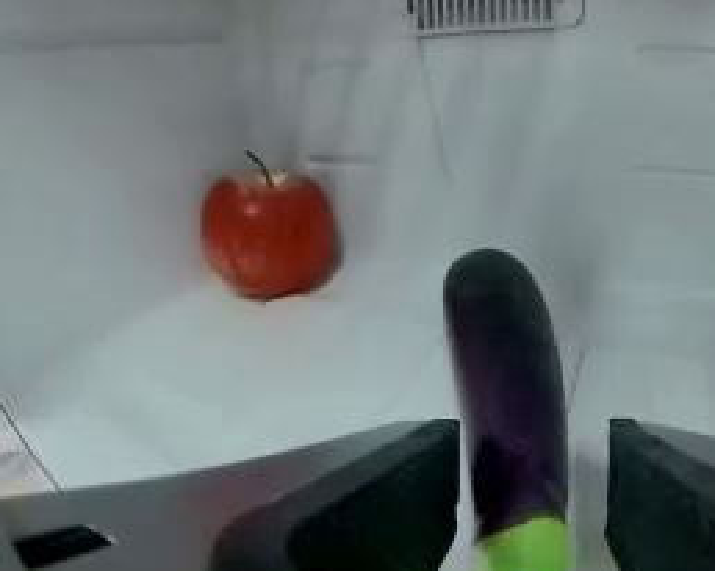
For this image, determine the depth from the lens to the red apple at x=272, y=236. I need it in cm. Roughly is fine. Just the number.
25

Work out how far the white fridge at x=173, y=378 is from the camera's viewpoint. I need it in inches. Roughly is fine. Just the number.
9

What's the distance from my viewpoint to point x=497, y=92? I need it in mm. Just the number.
190

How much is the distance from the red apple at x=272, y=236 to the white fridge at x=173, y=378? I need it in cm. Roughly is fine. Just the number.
9

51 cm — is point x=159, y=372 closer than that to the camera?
Yes.

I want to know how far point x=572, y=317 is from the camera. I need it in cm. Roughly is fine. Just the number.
21

